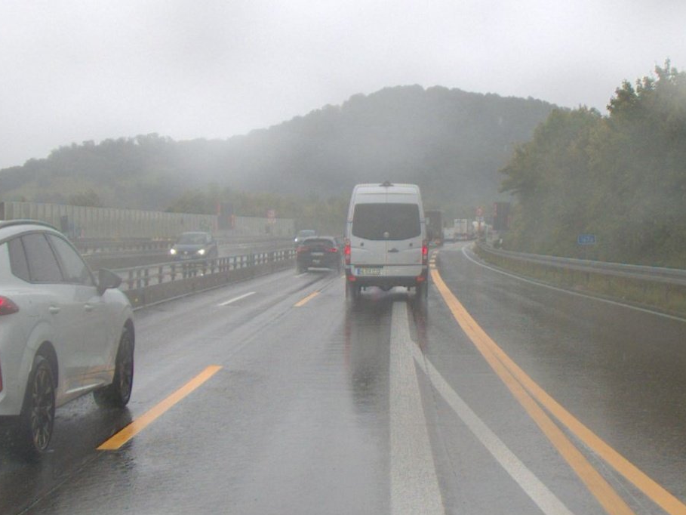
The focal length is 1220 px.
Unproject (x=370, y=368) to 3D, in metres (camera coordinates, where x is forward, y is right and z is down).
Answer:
(27.82, 0.63, 2.42)

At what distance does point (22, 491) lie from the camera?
283 inches

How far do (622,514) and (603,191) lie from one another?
46391 millimetres

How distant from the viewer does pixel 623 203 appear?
47.9 meters

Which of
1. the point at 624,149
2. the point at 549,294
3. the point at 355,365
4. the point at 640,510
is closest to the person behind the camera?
the point at 640,510

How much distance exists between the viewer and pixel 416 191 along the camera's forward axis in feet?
91.7

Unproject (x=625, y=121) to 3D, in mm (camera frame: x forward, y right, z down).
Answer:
(45356, 10629, -4874)

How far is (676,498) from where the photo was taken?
7.05 m

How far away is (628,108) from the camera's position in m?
44.2

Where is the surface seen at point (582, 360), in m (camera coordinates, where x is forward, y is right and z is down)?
(36.64, 7.25, 2.96)

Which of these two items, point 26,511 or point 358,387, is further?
point 358,387

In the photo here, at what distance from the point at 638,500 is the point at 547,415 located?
338cm

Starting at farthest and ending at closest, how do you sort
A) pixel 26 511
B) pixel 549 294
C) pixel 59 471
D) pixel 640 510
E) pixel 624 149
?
pixel 624 149, pixel 549 294, pixel 59 471, pixel 26 511, pixel 640 510

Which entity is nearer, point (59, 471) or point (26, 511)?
point (26, 511)

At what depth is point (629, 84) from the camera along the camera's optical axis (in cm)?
4426

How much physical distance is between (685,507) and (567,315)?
30.4m

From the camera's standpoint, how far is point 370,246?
2785 centimetres

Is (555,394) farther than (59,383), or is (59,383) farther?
(555,394)

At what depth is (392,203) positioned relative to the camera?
27.8 meters

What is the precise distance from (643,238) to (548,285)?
8.77 metres

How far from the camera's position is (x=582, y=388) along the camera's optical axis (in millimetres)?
36435

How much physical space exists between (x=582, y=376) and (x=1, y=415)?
102ft

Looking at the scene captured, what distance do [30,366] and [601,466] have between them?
3.67 m
